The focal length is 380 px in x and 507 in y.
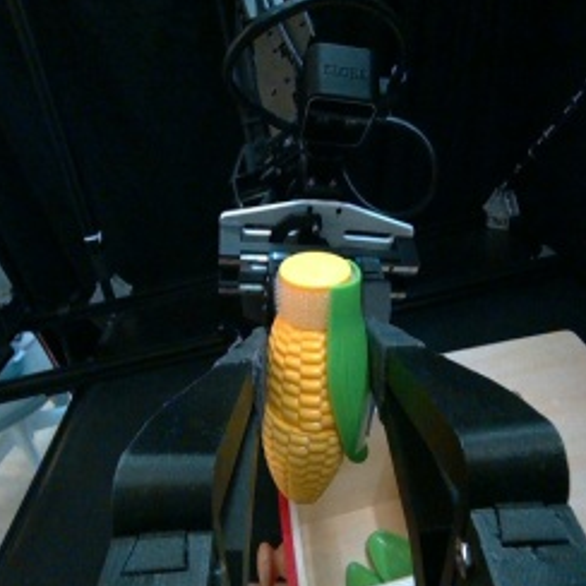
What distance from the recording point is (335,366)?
0.12 metres

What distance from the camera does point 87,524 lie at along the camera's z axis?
393 millimetres

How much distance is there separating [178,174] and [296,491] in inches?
23.79

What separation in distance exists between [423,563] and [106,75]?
0.68m

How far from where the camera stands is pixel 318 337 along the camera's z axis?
12.5 centimetres

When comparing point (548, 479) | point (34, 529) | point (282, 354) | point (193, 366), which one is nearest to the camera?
point (548, 479)

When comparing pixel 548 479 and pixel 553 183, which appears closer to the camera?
pixel 548 479

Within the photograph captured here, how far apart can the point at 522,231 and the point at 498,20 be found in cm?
26.6

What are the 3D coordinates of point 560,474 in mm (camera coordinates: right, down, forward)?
(51, 26, 70)

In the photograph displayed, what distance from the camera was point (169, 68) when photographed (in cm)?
60.4

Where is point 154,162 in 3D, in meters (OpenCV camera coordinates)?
(-0.238, -0.169, 0.652)

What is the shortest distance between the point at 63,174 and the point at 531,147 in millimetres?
768

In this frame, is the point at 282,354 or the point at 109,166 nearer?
the point at 282,354

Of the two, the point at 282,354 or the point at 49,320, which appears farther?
the point at 49,320

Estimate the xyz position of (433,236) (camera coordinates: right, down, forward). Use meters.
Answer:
(0.267, -0.080, 0.713)

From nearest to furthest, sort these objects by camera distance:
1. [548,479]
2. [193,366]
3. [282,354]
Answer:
[548,479] < [282,354] < [193,366]

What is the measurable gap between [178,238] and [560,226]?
642 mm

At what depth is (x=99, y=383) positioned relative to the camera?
1.828ft

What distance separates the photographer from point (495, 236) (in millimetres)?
672

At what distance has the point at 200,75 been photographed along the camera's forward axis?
610mm

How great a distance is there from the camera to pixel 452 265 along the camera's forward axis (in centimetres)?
62.5

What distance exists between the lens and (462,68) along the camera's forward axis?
0.63m

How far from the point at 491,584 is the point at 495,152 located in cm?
74.5
